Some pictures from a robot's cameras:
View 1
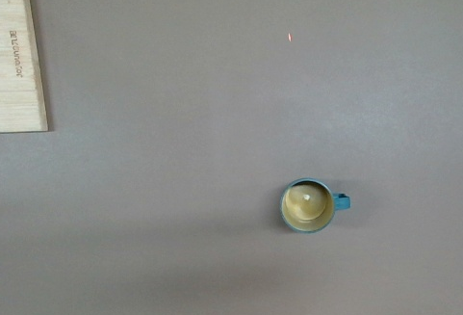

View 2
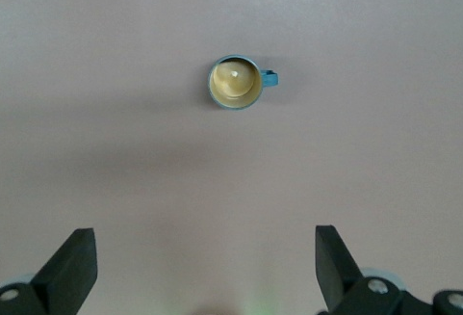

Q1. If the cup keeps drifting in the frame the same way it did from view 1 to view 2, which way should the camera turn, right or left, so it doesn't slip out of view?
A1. left

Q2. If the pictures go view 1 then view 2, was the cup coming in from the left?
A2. no

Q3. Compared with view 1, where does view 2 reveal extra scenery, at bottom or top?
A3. bottom

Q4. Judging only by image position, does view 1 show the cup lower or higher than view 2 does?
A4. lower

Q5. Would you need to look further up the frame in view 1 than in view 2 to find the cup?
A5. no

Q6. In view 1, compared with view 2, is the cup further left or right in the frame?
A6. right

